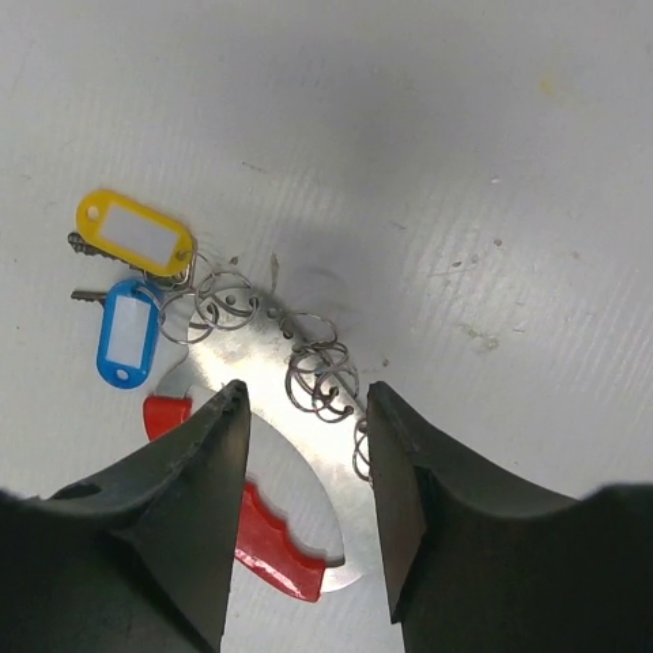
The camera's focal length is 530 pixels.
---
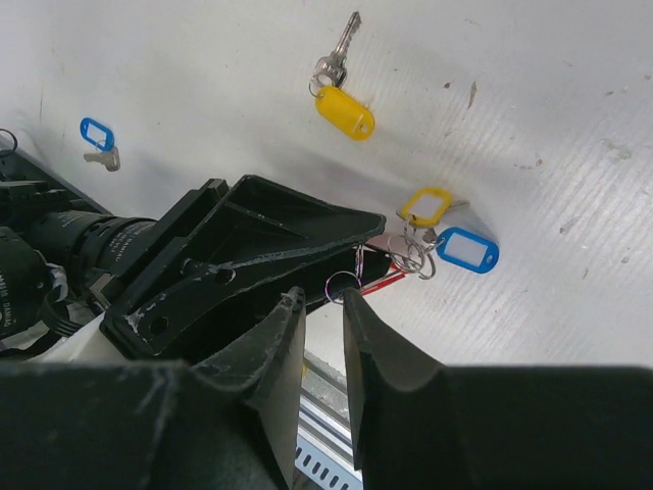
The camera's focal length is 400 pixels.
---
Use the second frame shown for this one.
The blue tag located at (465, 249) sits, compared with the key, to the right in the photo.
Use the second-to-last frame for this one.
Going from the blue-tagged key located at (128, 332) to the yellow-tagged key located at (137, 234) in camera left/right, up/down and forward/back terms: 0.3 in right, 1.5 in up and 0.4 in back.
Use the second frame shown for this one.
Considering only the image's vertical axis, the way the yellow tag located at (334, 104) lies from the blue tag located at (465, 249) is up.
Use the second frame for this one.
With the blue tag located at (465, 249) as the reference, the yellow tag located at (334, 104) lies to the left in the picture.
